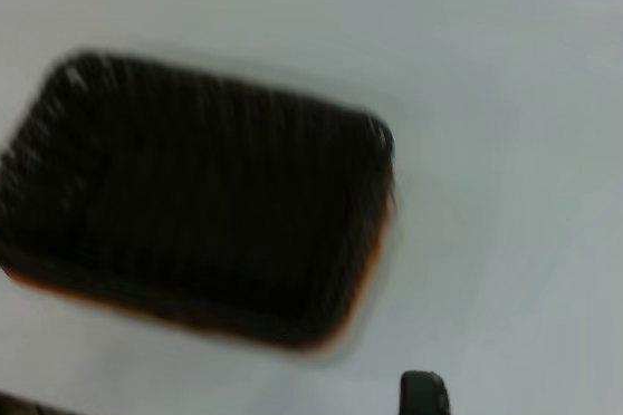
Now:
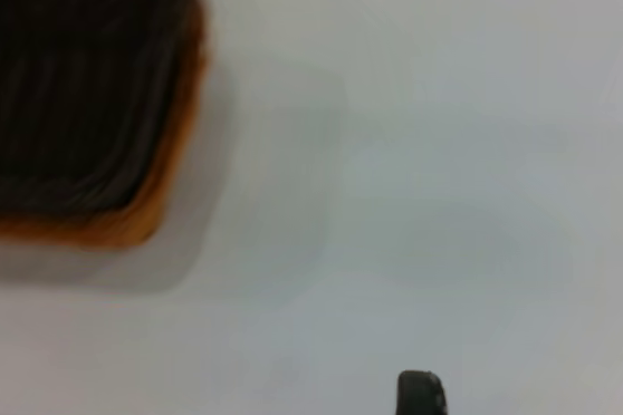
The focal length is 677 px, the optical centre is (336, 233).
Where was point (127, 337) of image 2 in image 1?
[294, 405]
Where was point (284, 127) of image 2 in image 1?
[438, 247]
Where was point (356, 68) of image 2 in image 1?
[508, 201]
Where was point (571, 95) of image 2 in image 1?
out of view
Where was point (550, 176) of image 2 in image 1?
out of view
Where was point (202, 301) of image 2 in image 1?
[354, 387]
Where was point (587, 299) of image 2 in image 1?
out of view
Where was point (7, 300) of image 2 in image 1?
[208, 358]
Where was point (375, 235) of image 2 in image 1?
[501, 357]
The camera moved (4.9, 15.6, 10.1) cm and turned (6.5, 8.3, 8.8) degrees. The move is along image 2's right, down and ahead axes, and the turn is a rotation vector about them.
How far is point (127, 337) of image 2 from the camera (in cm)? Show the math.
Same point in image 1: (294, 405)
Lens distortion: small
With the camera's turn undone = (294, 405) rotated by (-6.5, -8.3, -8.8) degrees = (225, 506)
Disparity in y = 506 - 337 = 169 px
Pixels from centre = 506 - 233 = 273 px
Depth = (focal length × move down - pixels from centre × move ahead) / disparity = (677 × 15.6 - 273 × 10.1) / 169 = (10561.2 - 2757.3) / 169 = 7803.9 / 169 = 46.2 cm
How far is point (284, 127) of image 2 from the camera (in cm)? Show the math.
Same point in image 1: (438, 247)
Lens distortion: small
With the camera's turn undone = (438, 247) rotated by (-6.5, -8.3, -8.8) degrees = (347, 315)
Disparity in y = 315 - 127 = 188 px
Pixels from centre = 315 - 233 = 82 px
Depth = (focal length × move down - pixels from centre × move ahead) / disparity = (677 × 15.6 - 82 × 10.1) / 188 = (10561.2 - 828.2) / 188 = 9733 / 188 = 51.8 cm
